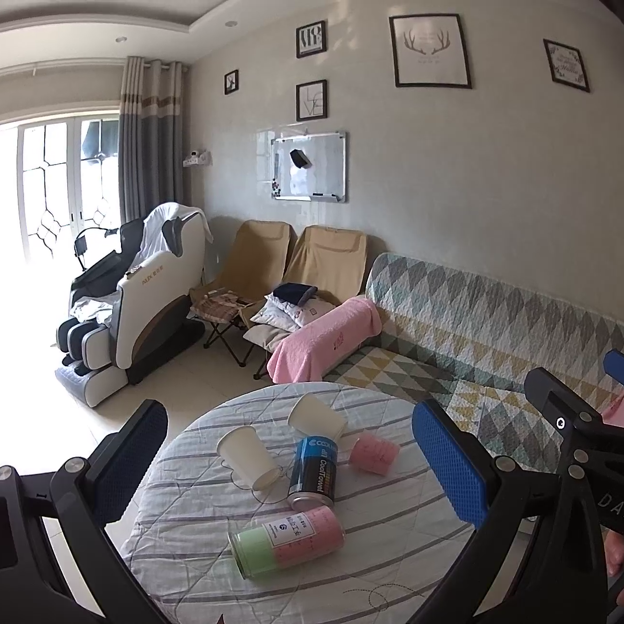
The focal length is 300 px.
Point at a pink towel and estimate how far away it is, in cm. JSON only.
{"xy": [323, 341], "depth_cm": 115.6}
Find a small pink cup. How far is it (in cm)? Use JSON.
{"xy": [374, 454], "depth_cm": 39.9}
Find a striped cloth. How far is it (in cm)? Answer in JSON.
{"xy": [198, 533], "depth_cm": 31.4}
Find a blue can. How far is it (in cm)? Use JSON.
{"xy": [314, 473], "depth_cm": 36.5}
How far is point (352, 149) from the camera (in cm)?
149.5
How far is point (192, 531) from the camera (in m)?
0.315
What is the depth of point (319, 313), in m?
1.593
